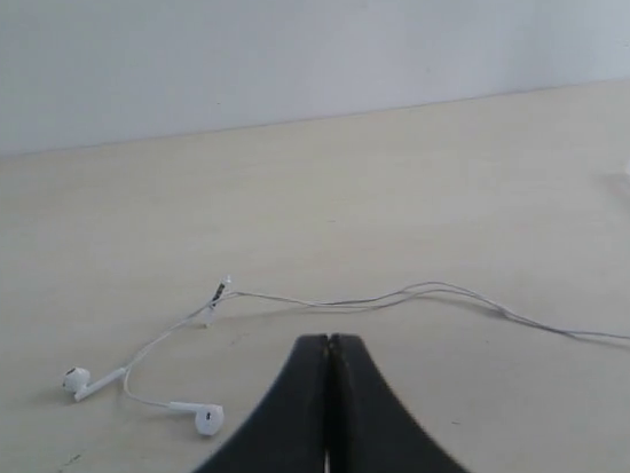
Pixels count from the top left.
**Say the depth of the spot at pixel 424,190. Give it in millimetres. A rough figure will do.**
Its depth is about 520 millimetres.

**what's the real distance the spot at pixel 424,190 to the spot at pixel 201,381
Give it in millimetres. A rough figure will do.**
Close to 273 millimetres.

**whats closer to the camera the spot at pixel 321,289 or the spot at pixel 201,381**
The spot at pixel 201,381 is closer.

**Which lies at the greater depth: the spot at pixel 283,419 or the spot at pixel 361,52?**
The spot at pixel 361,52 is farther.

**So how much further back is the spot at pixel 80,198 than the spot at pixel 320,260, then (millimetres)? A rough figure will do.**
122 millimetres more distance.

